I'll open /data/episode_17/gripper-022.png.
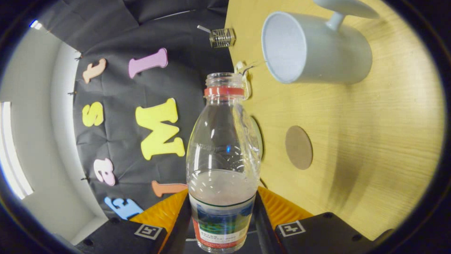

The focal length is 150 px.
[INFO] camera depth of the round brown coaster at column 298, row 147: 10.7 in
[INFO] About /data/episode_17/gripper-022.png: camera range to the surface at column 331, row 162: 7.2 in
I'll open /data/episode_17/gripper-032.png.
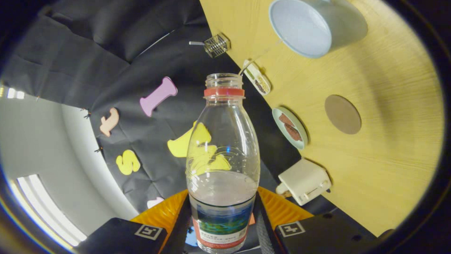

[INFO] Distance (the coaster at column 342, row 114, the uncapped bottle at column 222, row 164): 10.4 in
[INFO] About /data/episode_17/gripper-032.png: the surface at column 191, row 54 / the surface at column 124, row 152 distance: 38.2 in
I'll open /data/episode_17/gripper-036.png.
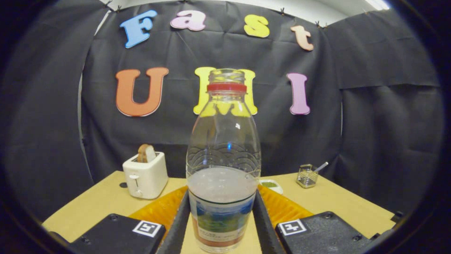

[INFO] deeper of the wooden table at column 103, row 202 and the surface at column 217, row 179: The wooden table at column 103, row 202
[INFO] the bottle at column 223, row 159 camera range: 3.8 in
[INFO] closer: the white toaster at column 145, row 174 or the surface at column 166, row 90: The white toaster at column 145, row 174
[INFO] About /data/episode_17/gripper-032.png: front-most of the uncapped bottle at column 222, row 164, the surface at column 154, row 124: The uncapped bottle at column 222, row 164
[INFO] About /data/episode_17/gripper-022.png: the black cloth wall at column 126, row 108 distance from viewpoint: 32.3 in
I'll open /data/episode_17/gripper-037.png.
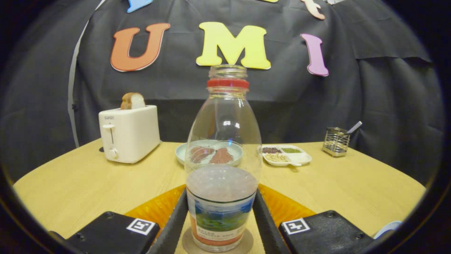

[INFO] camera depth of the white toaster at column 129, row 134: 13.3 in
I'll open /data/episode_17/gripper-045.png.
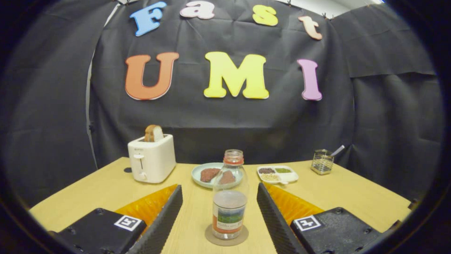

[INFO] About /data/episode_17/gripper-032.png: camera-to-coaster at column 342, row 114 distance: 9.0 in
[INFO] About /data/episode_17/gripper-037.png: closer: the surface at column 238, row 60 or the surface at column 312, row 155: The surface at column 312, row 155
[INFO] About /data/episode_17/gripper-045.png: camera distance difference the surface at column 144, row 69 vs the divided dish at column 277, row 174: 5.1 in
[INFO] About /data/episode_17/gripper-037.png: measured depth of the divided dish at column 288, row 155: 17.9 in
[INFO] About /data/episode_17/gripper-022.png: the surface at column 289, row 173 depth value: 12.8 in
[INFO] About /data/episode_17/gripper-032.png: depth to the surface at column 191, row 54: 33.7 in
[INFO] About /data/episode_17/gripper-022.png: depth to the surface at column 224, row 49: 30.9 in
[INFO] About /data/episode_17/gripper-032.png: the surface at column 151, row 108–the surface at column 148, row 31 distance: 25.9 in
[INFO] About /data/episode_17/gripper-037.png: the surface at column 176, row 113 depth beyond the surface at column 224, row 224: 19.8 in
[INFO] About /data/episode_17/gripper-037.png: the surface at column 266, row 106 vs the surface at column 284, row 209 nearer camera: The surface at column 284, row 209
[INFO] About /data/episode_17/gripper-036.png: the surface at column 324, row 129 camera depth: 36.3 in
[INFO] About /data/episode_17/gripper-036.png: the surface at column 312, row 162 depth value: 35.9 in
